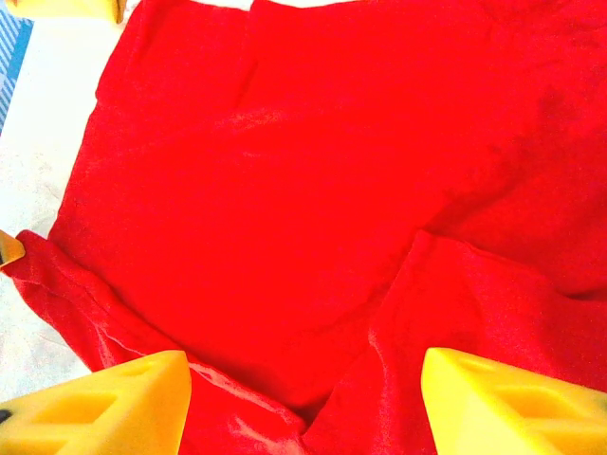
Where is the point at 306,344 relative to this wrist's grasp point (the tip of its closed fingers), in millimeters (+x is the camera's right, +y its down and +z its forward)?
(3, 38, 142)

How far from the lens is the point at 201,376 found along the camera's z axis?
10.60 inches

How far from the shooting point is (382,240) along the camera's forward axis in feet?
0.729

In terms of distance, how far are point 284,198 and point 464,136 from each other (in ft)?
0.396

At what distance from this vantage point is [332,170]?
247mm

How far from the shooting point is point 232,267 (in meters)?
0.275

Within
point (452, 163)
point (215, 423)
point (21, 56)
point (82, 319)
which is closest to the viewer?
point (452, 163)

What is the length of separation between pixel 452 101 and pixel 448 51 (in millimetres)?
33

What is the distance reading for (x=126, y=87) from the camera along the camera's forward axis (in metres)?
0.367

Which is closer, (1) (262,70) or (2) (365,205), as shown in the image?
(2) (365,205)

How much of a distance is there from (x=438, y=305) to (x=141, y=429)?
16.7cm

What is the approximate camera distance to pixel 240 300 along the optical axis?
0.873 feet

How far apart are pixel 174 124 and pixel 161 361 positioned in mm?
287

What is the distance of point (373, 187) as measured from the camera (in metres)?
0.231

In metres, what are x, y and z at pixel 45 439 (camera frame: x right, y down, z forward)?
(-0.039, 0.033, 0.057)

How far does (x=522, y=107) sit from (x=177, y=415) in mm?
212

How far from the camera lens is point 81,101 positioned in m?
0.428

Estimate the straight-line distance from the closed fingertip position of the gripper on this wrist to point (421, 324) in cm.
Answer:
12.8

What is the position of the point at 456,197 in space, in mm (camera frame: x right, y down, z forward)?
(87, -17, 204)

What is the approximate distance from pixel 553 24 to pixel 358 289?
17.8 cm

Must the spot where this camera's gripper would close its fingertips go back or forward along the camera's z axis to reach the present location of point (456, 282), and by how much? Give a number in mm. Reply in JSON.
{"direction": "forward", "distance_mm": 104}

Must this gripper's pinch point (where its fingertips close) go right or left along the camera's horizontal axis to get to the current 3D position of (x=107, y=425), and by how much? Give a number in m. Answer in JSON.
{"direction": "left", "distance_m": 0.032}

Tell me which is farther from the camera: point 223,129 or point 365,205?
point 223,129

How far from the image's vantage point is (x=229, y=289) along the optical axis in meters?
0.274

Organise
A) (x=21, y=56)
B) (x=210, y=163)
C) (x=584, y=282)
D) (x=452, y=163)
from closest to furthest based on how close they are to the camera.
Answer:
(x=584, y=282), (x=452, y=163), (x=210, y=163), (x=21, y=56)

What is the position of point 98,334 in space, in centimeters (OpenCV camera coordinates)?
(-18.1, 9.5, 33.2)
